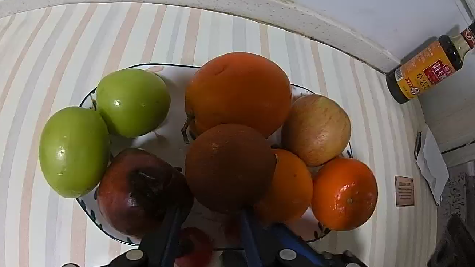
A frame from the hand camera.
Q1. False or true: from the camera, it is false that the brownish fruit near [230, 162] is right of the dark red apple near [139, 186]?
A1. false

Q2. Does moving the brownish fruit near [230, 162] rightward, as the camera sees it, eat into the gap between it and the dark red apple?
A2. no

